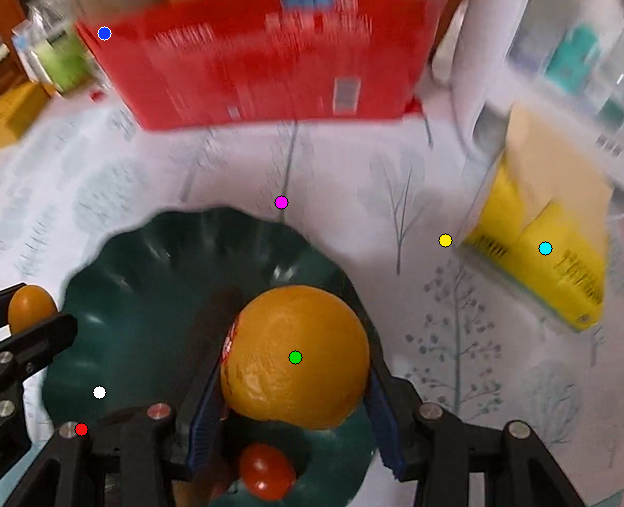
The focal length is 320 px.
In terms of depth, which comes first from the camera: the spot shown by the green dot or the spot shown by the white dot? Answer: Going with the spot shown by the green dot.
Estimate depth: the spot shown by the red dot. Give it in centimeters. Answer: Roughly 6 cm.
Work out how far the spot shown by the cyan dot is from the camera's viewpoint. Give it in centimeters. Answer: 17 cm, roughly.
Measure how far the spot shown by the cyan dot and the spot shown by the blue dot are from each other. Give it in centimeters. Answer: It's about 35 cm.
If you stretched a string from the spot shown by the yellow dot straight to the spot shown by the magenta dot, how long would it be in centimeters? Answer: Somewhere around 13 cm.
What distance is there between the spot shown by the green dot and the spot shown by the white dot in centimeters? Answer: approx 18 cm
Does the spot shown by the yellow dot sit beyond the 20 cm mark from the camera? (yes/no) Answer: yes
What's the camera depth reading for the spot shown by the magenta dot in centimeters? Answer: Depth: 25 cm.
